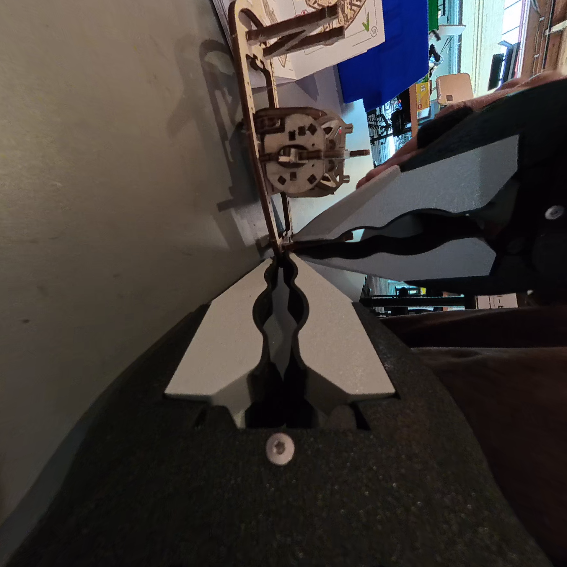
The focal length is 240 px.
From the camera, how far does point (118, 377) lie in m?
0.075

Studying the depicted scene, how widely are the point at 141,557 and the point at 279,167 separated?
13.3cm

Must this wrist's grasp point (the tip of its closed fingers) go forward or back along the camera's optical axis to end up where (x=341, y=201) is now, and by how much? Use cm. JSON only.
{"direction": "back", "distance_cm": 2.6}

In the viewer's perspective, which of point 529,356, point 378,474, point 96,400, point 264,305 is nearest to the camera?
point 378,474

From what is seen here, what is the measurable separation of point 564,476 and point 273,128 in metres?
0.284

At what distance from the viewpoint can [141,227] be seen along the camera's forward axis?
0.275 ft

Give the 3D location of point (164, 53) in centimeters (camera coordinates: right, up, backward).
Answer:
(-4.7, 9.2, -9.5)

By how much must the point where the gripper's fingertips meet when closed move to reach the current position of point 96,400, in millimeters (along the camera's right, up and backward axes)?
(-55, -49, 82)

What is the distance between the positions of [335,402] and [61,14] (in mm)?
133

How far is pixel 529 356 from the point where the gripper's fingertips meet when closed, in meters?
0.239

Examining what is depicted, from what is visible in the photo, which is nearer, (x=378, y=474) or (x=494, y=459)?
(x=378, y=474)

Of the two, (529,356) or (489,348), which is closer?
(529,356)

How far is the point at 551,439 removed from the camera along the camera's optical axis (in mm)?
169

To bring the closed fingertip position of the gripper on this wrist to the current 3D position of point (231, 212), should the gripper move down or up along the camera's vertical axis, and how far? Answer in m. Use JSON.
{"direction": "up", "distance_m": 0.023}

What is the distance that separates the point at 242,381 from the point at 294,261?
0.071m

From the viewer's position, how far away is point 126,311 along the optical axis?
0.079m

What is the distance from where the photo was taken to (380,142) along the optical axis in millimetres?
4106

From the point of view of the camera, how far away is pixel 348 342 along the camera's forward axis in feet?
0.261

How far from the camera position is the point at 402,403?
0.062 metres

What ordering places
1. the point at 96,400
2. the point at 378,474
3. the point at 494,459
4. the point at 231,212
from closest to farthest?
the point at 378,474 < the point at 96,400 < the point at 231,212 < the point at 494,459

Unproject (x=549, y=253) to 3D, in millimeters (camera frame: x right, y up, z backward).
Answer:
(120, 14, -107)

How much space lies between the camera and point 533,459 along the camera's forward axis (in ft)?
0.555

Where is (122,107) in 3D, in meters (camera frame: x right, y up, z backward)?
(-0.054, 0.059, -0.080)

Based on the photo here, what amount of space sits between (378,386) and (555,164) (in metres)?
0.112

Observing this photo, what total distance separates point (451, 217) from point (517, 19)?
7393 mm

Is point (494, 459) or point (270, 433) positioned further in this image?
point (494, 459)

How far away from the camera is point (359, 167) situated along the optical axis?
407 millimetres
